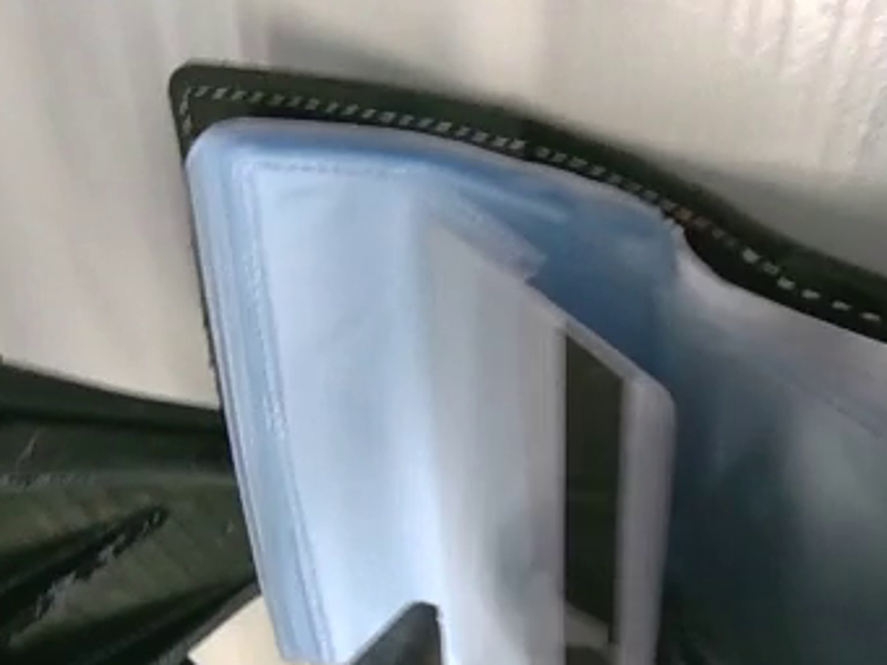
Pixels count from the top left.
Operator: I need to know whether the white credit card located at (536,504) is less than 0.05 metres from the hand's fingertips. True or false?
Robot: true
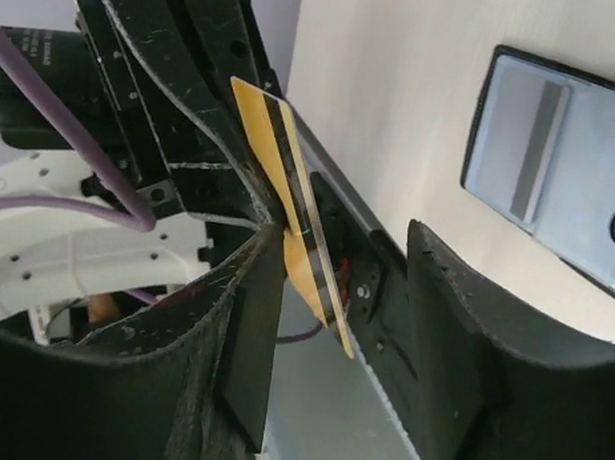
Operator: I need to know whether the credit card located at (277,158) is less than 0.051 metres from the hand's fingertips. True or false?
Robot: true
